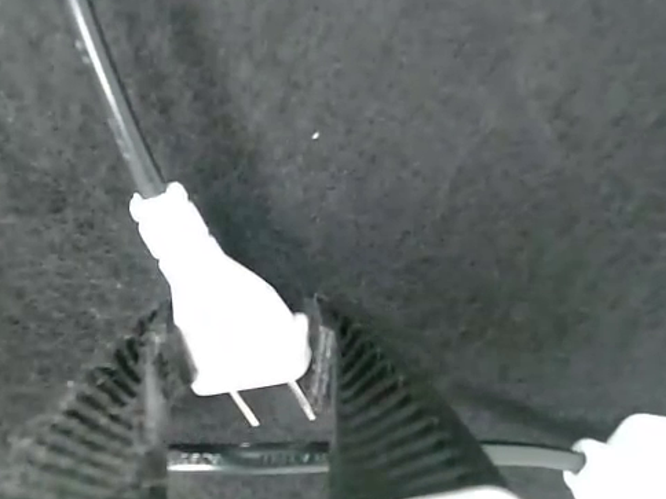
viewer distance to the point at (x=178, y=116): 0.109 metres
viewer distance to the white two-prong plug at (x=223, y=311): 0.113 metres
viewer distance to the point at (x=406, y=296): 0.128 metres
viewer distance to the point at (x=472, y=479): 0.087 metres
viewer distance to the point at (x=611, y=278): 0.128 metres
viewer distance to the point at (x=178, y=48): 0.105 metres
